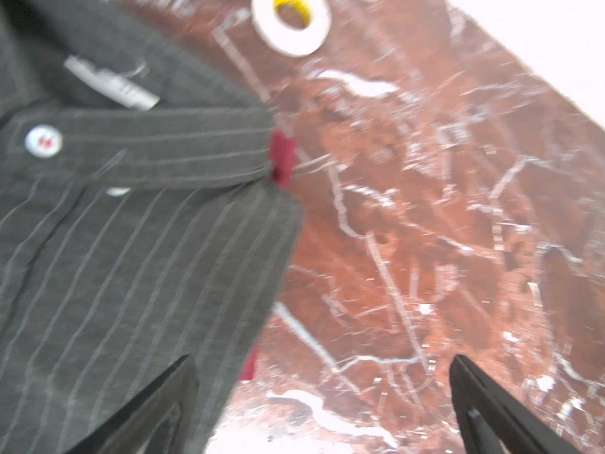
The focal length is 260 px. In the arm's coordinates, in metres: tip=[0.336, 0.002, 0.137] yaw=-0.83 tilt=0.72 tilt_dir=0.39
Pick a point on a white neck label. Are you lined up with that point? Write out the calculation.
White neck label: at (111, 84)
Spot straight below the gripper: (277, 322)
Error right in the image ≈ -0.105 m
Error up in the image ≈ 0.133 m
Image right, in the arm's axes = (cos(yaw), sin(yaw)) = (cos(-0.83), sin(-0.83)) = (0.675, -0.738)
Image up, in the arm's axes = (-sin(yaw), cos(yaw)) = (0.738, 0.675)
Move = error right × image right + error up × image up = -0.105 × (0.675, -0.738) + 0.133 × (0.738, 0.675) = (0.027, 0.167) m
Goal = tip + move = (0.336, 0.002) + (0.027, 0.167) = (0.363, 0.169) m
Length of the move = √(0.027² + 0.167²) = 0.169 m
Lined up (within 0.02 m)? 0.169 ≥ 0.02, so no
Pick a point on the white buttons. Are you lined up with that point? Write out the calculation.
White buttons: at (43, 141)
Spot straight below the gripper: (277, 322)
Error right in the image ≈ -0.118 m
Error up in the image ≈ 0.090 m
Image right, in the arm's axes = (cos(yaw), sin(yaw)) = (cos(-0.83), sin(-0.83)) = (0.675, -0.738)
Image up, in the arm's axes = (-sin(yaw), cos(yaw)) = (0.738, 0.675)
Move = error right × image right + error up × image up = -0.118 × (0.675, -0.738) + 0.090 × (0.738, 0.675) = (-0.013, 0.148) m
Goal = tip + move = (0.336, 0.002) + (-0.013, 0.148) = (0.323, 0.150) m
Length of the move = √((-0.013)² + 0.148²) = 0.149 m
Lined up (within 0.02 m)? 0.149 ≥ 0.02, so no
